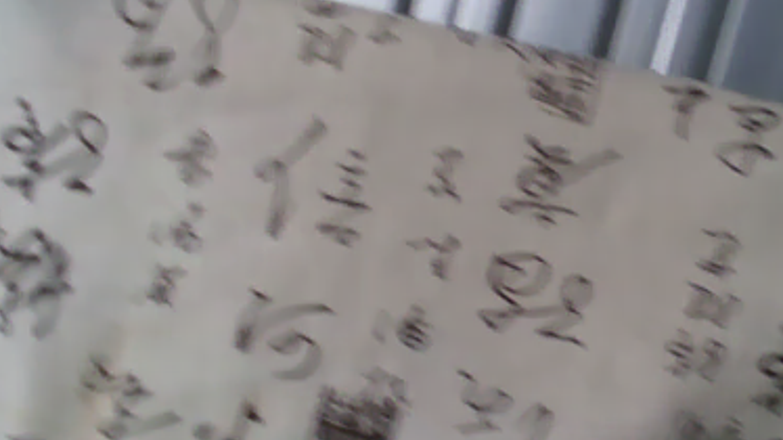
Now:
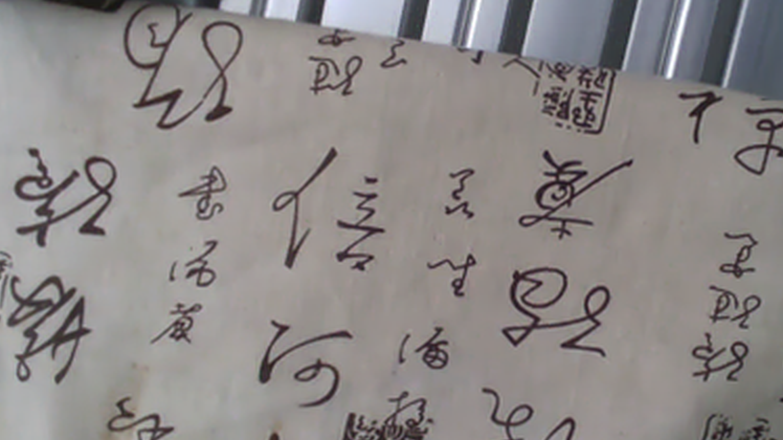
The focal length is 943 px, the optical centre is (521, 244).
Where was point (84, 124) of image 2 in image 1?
[75, 80]
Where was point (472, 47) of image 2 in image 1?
[462, 27]
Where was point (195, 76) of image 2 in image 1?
[187, 38]
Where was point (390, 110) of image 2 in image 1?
[380, 86]
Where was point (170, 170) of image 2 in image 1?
[158, 131]
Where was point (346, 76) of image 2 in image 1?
[337, 48]
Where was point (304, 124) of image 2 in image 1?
[293, 94]
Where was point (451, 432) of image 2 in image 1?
[425, 413]
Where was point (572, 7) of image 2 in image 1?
out of view
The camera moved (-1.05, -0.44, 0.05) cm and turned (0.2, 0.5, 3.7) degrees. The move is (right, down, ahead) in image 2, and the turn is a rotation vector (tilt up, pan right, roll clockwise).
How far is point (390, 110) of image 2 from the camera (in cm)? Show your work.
Same point in image 1: (380, 86)
Lens distortion: small
With the camera's turn undone = (380, 86) rotated by (-0.2, -0.5, -3.7) degrees = (362, 99)
Parallax in x = 362 - 390 = -28 px
Pixels from centre = 362 - 521 = -159 px
Depth = (focal length * move right - pixels from centre * move ahead) / parallax = (943 * (-1.05) - (-159) * 0.05) / (-28) = (-990.15 - (-7.95)) / (-28) = -982.2 / (-28) = 35.1 cm
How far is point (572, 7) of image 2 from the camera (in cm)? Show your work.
Same point in image 1: out of view, so can't triangulate
Depth ~ 36.6 cm
